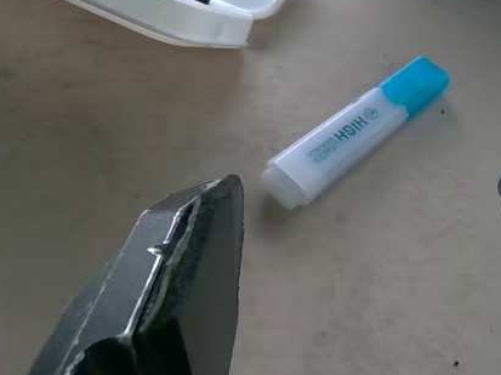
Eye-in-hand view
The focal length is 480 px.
| dist the blue cap seen at column 420, row 80 to the blue-capped highlighter seen at column 309, row 165 | 7.2 cm |
| depth reading for the blue-capped highlighter seen at column 309, row 165 | 18.7 cm |
| the blue cap seen at column 420, row 80 real width | 2.0 cm |
| breadth of the blue-capped highlighter seen at column 309, row 165 | 2.1 cm |
